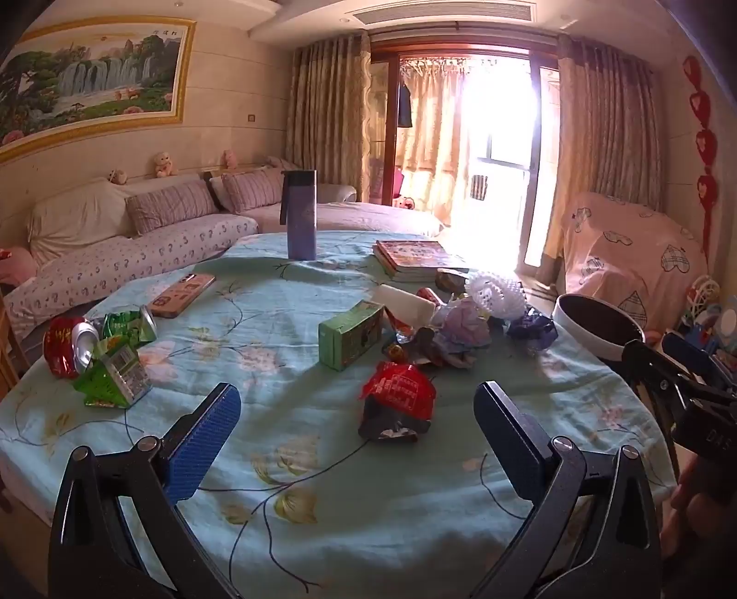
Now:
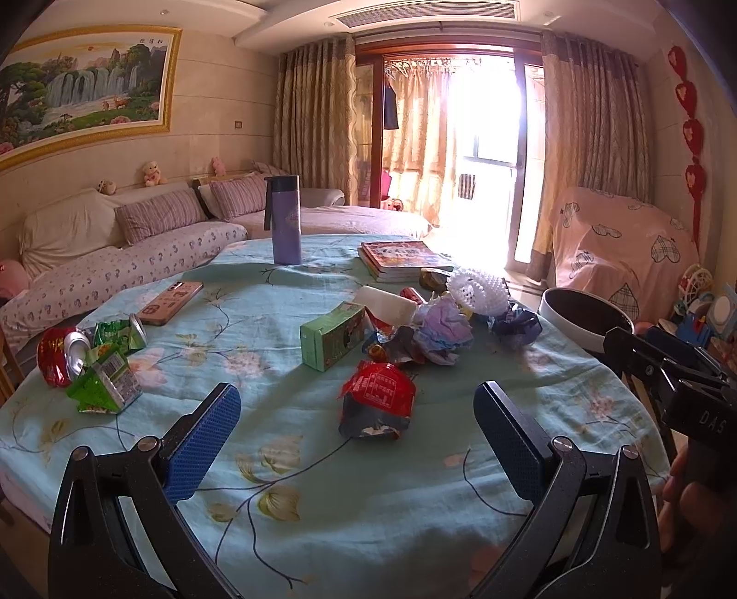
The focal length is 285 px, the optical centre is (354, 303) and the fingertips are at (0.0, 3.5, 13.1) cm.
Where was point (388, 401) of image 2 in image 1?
[410, 404]
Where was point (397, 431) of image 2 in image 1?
[417, 433]
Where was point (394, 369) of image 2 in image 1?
[415, 371]
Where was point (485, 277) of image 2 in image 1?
[504, 280]
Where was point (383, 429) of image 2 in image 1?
[402, 431]
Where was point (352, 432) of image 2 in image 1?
[371, 434]
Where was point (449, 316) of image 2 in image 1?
[469, 319]
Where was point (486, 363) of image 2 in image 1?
[501, 367]
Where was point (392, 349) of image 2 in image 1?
[409, 349]
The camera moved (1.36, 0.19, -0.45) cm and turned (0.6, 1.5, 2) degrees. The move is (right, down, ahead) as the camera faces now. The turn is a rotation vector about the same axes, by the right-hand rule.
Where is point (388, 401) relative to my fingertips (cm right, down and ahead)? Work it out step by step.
In image 1: (410, 404)
Lens distortion: too large to triangulate
Estimated depth ~ 20.6 cm
Right of the camera ~ 2.6 cm
Down from the camera ~ 7.4 cm
Offset = (right, down, depth) - fingertips = (2.6, 7.4, 20.6) - (0.0, 3.5, 13.1) = (2.6, 3.9, 7.5) cm
Between the fingers? no
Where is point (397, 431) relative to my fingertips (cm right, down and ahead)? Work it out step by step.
In image 1: (417, 433)
Lens distortion: too large to triangulate
Estimated depth ~ 21.2 cm
Right of the camera ~ 3.5 cm
Down from the camera ~ 10.3 cm
Offset = (right, down, depth) - fingertips = (3.5, 10.3, 21.2) - (0.0, 3.5, 13.1) = (3.5, 6.8, 8.1) cm
Between the fingers? no
